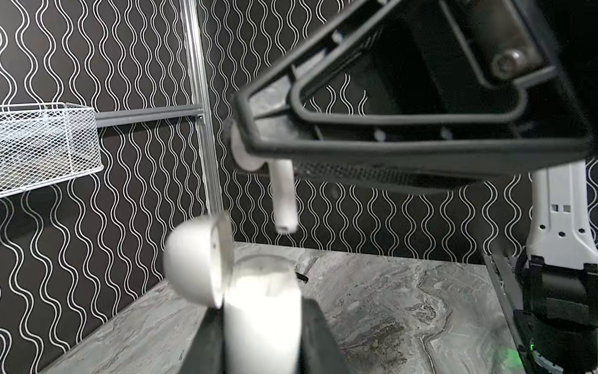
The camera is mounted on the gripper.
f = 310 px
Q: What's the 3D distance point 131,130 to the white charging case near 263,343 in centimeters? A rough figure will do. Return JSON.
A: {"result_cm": 82}
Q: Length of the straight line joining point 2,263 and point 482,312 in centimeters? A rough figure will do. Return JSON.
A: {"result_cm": 84}
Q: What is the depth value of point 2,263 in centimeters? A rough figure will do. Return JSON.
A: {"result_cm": 51}
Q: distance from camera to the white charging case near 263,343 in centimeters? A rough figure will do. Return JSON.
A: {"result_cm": 7}
